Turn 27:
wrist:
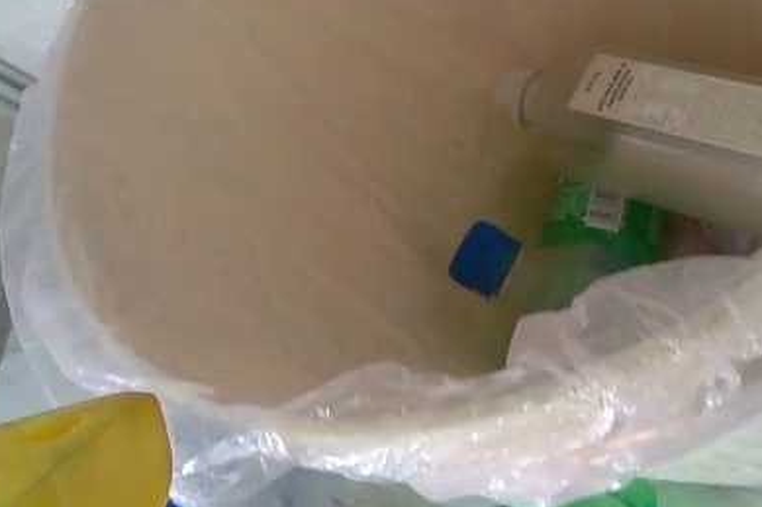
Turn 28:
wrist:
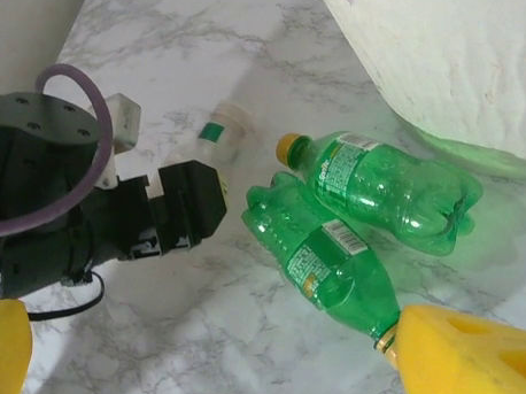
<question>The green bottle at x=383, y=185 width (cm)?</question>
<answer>roughly 5.8 centimetres</answer>
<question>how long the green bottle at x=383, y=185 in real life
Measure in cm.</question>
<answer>roughly 15.8 centimetres</answer>
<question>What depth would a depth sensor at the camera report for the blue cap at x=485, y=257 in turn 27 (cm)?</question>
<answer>roughly 37.9 centimetres</answer>
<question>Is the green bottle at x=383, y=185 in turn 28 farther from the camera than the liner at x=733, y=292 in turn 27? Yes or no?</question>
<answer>yes</answer>
